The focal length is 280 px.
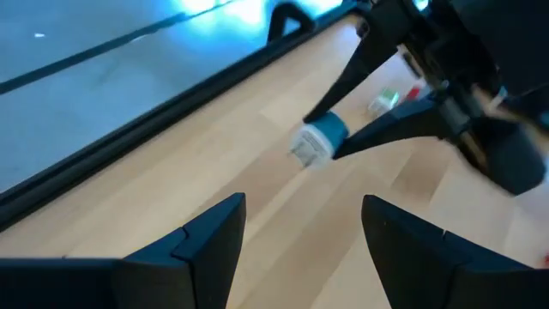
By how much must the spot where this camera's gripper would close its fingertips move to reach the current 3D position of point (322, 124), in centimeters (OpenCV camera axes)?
(2.2, -4.1, 8.3)

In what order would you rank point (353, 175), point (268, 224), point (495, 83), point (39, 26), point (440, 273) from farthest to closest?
point (39, 26) → point (353, 175) → point (268, 224) → point (495, 83) → point (440, 273)

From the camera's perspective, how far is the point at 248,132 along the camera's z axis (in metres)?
0.34

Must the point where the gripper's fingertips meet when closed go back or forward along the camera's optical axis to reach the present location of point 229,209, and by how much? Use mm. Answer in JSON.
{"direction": "back", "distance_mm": 21}

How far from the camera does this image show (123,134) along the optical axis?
0.953ft

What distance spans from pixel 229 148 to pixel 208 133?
0.106 ft

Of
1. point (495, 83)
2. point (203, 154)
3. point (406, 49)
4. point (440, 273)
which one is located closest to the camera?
point (440, 273)

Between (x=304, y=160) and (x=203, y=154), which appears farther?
(x=203, y=154)

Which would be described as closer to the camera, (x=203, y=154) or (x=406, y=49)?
(x=406, y=49)

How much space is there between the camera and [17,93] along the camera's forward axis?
1.26 m

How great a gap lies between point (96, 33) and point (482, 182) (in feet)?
6.33

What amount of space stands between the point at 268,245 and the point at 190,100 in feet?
0.64

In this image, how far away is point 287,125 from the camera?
362 millimetres

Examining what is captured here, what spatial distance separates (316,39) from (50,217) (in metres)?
0.45

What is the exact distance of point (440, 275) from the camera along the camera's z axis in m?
0.06

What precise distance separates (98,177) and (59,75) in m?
1.47

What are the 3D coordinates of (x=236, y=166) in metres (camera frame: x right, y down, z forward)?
(-0.046, 0.011, 0.314)

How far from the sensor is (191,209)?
10.95 inches

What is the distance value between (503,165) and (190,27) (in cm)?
195.1

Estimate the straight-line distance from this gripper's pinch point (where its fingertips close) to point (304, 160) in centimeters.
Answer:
9.6

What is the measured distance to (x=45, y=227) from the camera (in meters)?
0.24

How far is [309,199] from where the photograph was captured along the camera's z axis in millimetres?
308

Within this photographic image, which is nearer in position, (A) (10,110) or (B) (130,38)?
(A) (10,110)

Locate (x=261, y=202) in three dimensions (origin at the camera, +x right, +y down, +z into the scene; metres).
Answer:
(-0.017, 0.048, 0.296)

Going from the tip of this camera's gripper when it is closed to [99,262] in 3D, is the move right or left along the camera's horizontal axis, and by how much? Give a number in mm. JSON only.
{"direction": "left", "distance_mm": 33}

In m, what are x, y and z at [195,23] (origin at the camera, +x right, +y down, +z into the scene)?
(-0.535, -0.874, 1.804)

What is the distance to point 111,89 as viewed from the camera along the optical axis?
137.6 cm
